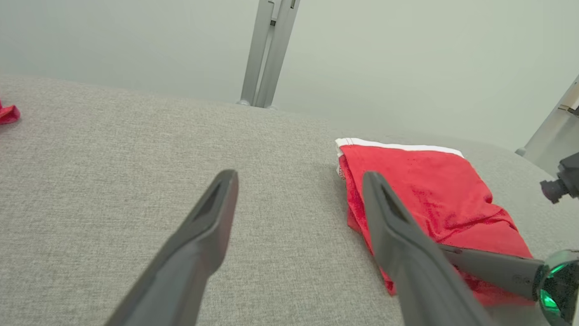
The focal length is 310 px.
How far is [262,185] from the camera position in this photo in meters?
0.285

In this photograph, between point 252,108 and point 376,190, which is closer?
point 376,190

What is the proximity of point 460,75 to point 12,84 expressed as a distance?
3.074ft

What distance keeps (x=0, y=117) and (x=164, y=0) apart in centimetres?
43.3

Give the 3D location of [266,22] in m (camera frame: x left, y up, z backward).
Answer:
(0.048, 0.299, -0.657)

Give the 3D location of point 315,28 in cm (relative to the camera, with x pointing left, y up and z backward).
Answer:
(-5.8, 29.5, -67.9)

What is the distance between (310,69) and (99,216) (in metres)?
0.609

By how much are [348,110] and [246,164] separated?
57.5cm

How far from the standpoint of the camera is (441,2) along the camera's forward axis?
706 millimetres

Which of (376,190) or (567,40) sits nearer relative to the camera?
(376,190)

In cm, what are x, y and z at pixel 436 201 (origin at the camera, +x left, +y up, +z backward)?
(-13.4, -3.5, -28.0)

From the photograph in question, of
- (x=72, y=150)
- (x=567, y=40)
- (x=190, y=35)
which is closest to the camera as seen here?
(x=72, y=150)

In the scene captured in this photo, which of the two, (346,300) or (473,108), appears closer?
(346,300)

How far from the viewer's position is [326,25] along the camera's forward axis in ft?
2.235

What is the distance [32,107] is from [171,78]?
1.339 feet

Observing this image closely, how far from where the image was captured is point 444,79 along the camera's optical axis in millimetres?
834

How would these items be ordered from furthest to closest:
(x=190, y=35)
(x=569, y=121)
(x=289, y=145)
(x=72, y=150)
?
(x=569, y=121)
(x=190, y=35)
(x=289, y=145)
(x=72, y=150)

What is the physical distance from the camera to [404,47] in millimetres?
752

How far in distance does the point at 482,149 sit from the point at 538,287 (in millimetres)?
417

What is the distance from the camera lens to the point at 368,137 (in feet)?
1.452

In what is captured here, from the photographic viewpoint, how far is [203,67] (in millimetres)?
682

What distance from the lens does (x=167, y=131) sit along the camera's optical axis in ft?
1.047

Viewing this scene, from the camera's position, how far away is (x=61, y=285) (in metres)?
0.171
